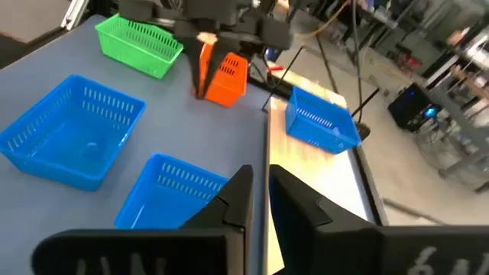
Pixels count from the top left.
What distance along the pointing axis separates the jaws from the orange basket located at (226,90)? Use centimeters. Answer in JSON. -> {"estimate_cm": 41.9}
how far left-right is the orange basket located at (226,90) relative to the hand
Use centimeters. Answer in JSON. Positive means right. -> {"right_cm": -4.6}
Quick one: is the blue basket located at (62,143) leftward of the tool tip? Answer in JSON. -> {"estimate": true}
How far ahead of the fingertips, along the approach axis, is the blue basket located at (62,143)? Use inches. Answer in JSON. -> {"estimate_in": 8.6}
